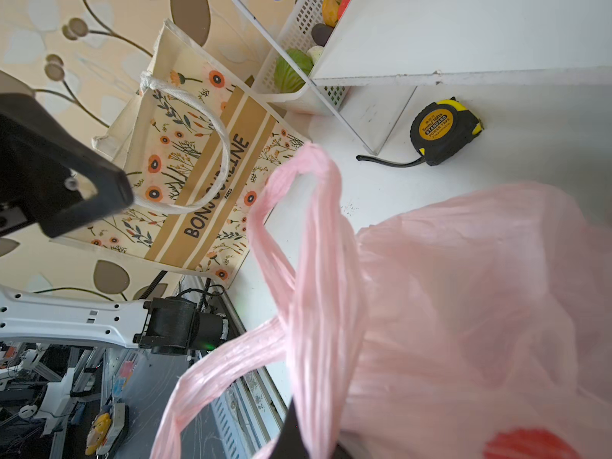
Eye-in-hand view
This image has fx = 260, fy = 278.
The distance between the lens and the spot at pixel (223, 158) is 17.8 inches.
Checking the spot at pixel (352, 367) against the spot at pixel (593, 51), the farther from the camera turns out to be the spot at pixel (593, 51).
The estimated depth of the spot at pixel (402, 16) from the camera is 8.9 inches.
